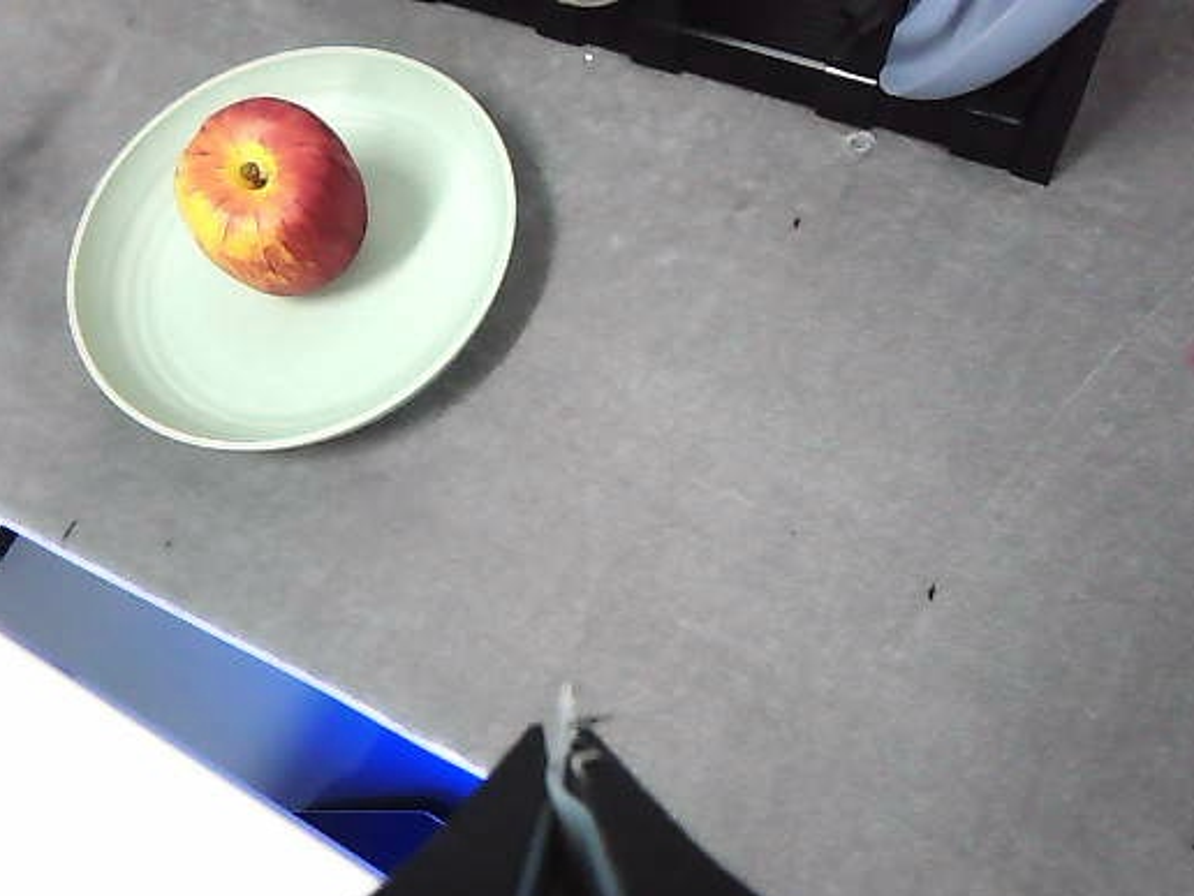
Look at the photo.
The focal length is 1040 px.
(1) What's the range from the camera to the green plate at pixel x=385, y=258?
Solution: about 45.9 centimeters
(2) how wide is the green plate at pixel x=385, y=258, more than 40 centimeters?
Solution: no
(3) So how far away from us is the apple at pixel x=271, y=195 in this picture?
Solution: about 40.3 centimeters
